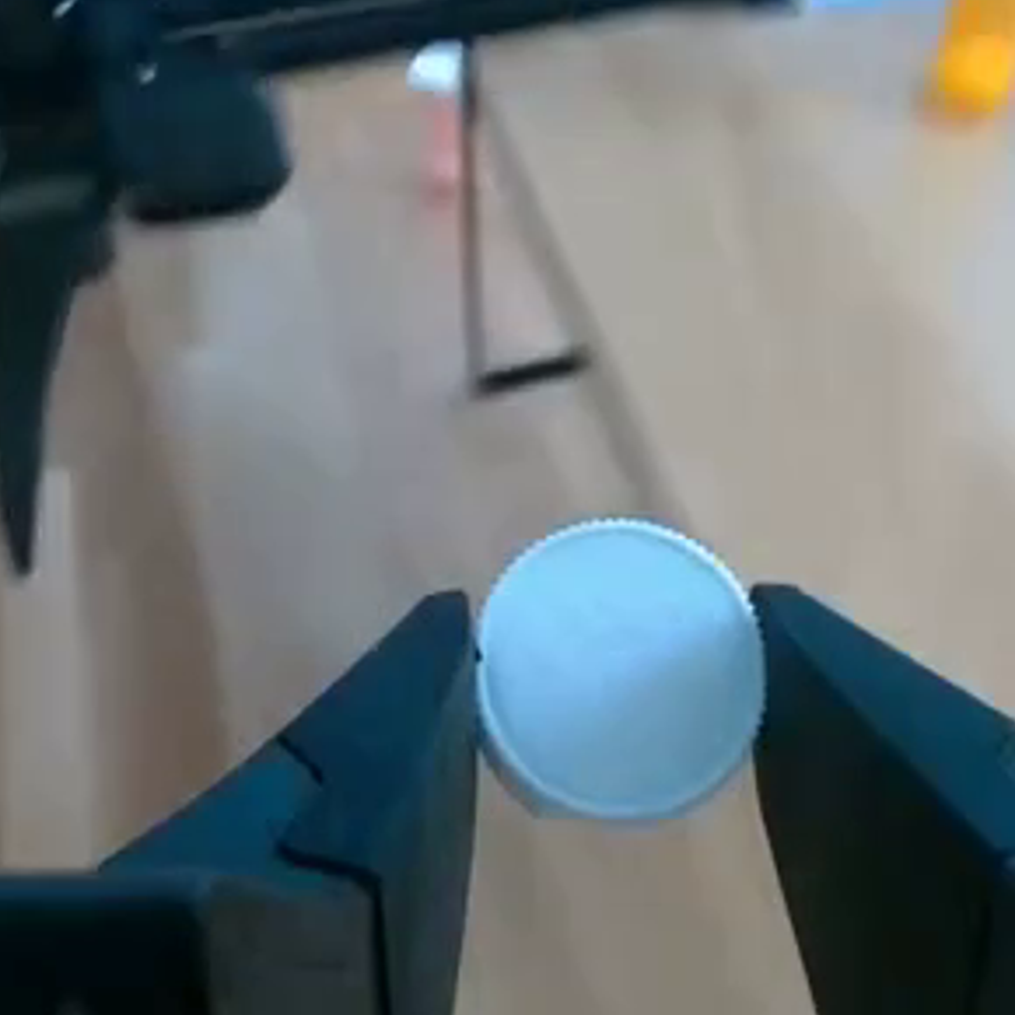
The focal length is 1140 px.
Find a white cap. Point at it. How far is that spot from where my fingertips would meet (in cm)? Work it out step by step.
Where the fingertips would meet: pixel (625, 634), depth ≈ 10.9 cm
White cap: pixel (617, 684), depth ≈ 9.9 cm
Forward = object depth − fingertip depth = 9.9 − 10.9 = -1.0 cm
Right of the fingertips ≈ -0.2 cm
Down from the fingertips ≈ 0.3 cm
Straight-line distance = √(forward² + right² + down²) = √((-1.0)² + (-0.2)² + 0.3²) = 1.1 cm
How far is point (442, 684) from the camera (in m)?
0.08
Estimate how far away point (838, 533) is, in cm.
23.4
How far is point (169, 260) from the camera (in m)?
0.49
